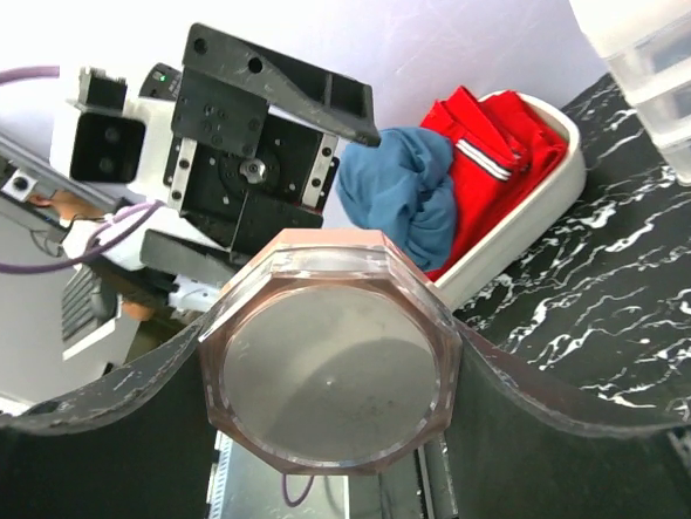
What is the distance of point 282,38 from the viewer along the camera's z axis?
681mm

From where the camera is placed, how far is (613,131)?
24.26 inches

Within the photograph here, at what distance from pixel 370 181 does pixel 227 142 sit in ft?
1.234

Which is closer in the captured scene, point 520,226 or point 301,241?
point 301,241

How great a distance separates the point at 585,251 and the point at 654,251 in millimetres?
76

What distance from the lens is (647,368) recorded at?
438 millimetres

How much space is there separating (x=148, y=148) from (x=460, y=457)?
0.245 m

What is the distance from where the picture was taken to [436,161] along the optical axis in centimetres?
61.7

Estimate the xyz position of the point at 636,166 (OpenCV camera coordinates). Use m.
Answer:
(0.356, -0.113, 0.560)

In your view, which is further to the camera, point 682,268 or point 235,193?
point 682,268

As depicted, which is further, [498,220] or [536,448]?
[498,220]

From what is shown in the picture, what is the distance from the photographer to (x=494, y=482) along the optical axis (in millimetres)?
89

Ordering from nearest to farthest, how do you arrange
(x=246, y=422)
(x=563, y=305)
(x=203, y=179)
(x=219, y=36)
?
(x=246, y=422) < (x=219, y=36) < (x=203, y=179) < (x=563, y=305)

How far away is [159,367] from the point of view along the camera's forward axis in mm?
94

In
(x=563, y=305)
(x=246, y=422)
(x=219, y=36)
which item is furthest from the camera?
(x=563, y=305)

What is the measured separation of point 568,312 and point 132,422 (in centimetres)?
54.4

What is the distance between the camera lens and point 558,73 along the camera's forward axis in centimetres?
72.3

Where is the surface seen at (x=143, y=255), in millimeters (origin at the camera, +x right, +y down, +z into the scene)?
(-121, -2, 272)

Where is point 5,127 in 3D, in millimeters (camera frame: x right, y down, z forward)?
(-593, -230, 783)

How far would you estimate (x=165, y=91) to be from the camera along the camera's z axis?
0.309m

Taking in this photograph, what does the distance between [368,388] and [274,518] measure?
730 mm

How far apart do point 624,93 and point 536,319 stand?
0.263m

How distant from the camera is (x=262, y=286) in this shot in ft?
0.335
